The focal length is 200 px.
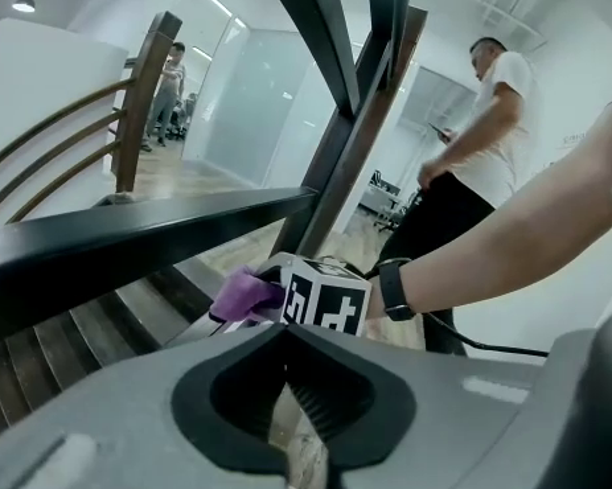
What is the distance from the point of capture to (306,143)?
2.348 m

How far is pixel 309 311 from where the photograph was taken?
7.28 inches

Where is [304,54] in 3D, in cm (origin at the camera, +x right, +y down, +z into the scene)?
(5.4, -246.6, 196.8)

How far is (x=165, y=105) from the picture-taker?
229.8 centimetres

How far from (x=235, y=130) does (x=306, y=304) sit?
310.4cm

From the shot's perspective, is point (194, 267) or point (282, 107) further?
point (282, 107)

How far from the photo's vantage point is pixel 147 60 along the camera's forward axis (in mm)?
662

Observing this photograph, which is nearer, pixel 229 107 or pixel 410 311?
pixel 410 311

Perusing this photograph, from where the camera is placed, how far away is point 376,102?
18.62 inches

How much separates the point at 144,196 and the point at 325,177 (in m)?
1.451

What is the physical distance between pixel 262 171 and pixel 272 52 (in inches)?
69.46

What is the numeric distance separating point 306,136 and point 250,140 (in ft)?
2.723

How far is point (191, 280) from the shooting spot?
2.526ft

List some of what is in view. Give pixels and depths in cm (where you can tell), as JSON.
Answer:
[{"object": "cloth", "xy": [243, 291], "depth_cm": 29.3}, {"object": "white shirt", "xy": [496, 168]}]

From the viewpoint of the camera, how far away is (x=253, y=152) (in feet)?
8.467

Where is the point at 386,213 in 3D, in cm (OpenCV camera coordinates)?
(164.6, -61.2, 394.1)

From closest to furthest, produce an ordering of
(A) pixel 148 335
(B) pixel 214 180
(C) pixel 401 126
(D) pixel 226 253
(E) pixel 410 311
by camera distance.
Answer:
(E) pixel 410 311
(A) pixel 148 335
(D) pixel 226 253
(B) pixel 214 180
(C) pixel 401 126

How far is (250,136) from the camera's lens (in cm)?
252.0
